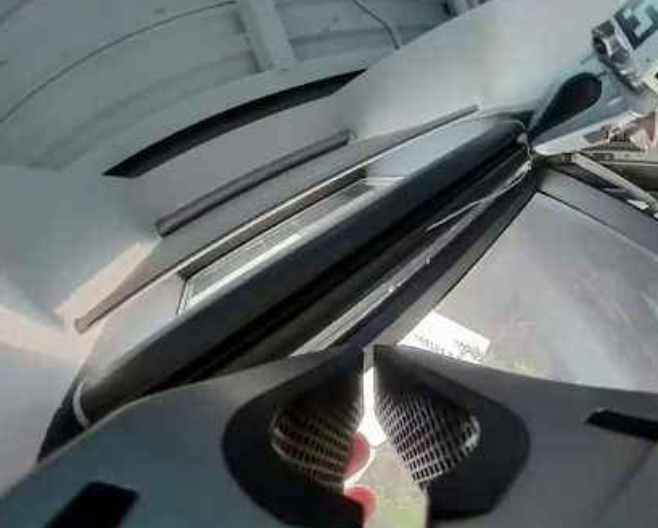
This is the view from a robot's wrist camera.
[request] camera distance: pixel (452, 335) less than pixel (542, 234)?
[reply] Yes
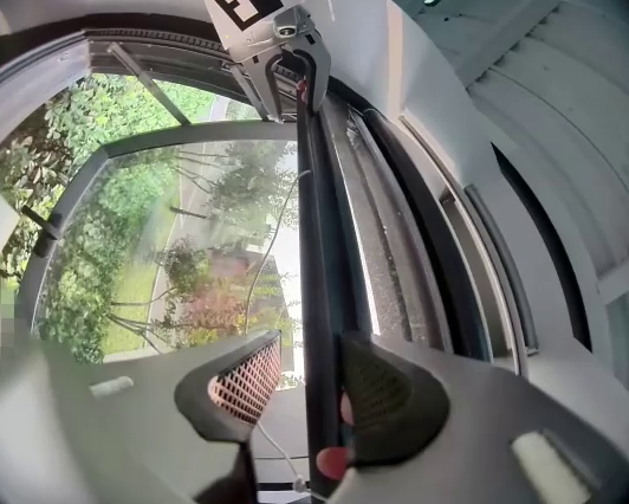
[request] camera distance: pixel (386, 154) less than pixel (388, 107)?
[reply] Yes
